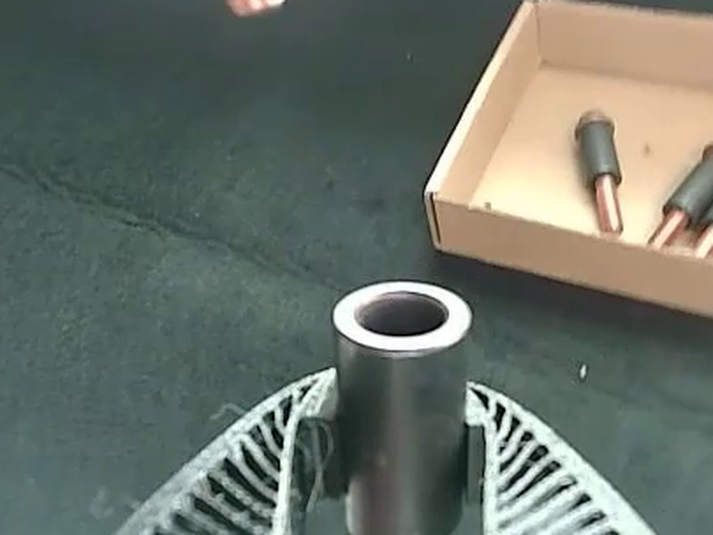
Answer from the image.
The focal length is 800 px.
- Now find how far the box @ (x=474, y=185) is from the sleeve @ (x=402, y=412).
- 29.2 centimetres
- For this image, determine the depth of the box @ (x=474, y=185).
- 39.4 centimetres
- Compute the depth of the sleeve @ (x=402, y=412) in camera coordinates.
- 11.4 centimetres
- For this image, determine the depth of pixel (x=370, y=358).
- 11.1 centimetres
